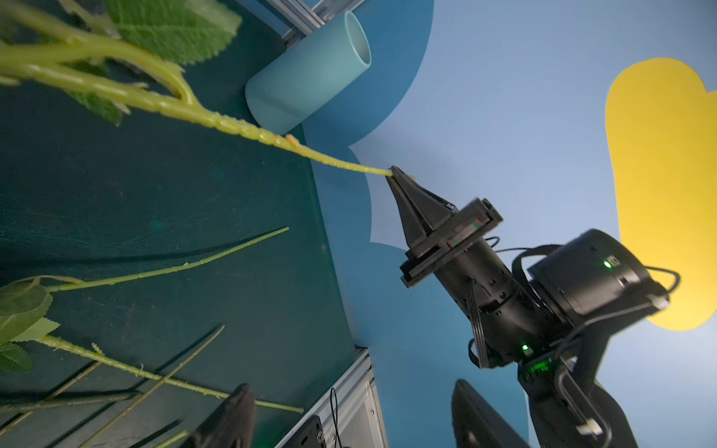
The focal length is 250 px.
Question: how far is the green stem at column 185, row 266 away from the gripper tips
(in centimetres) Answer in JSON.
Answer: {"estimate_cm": 29.4}

